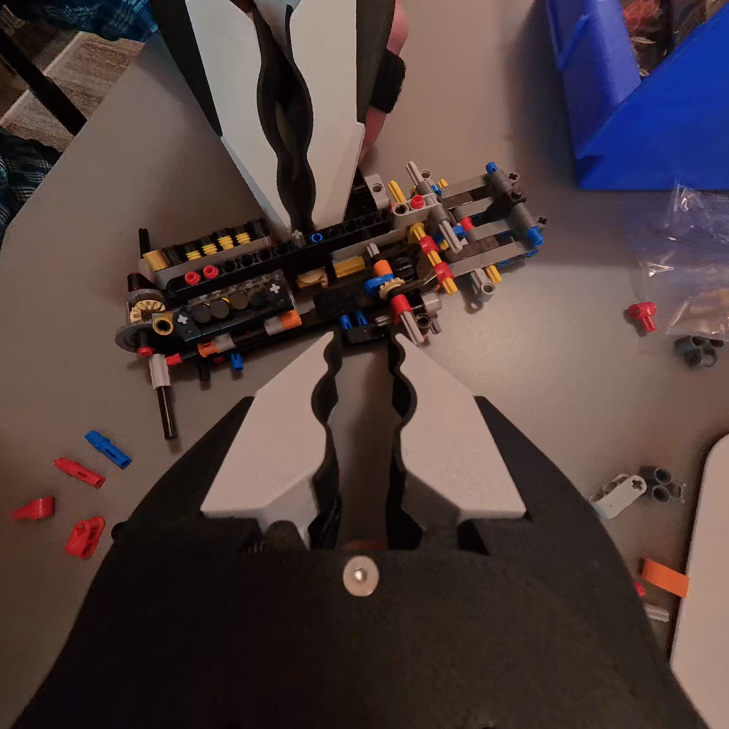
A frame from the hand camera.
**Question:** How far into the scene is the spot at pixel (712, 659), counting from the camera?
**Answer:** around 4.7 inches

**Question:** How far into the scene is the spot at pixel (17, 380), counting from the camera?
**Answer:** around 6.2 inches

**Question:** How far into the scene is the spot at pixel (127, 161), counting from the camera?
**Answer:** around 7.6 inches

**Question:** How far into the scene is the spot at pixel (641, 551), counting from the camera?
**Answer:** around 5.2 inches

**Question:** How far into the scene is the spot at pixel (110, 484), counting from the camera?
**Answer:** around 5.6 inches

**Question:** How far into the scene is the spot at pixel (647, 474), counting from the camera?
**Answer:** around 5.3 inches

